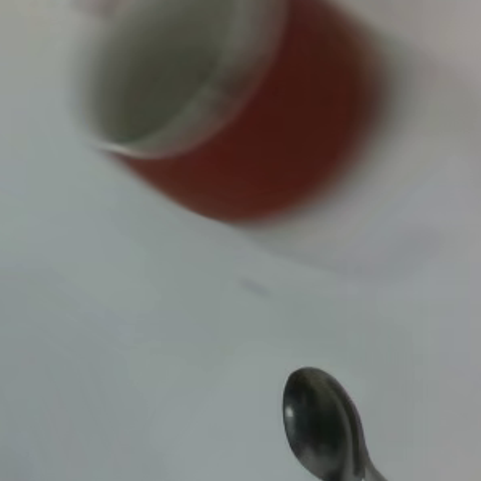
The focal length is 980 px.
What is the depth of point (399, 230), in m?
0.366
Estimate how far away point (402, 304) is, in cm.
36.0
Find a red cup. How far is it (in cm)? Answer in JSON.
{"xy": [232, 82], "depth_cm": 31.7}
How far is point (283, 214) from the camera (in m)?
0.400
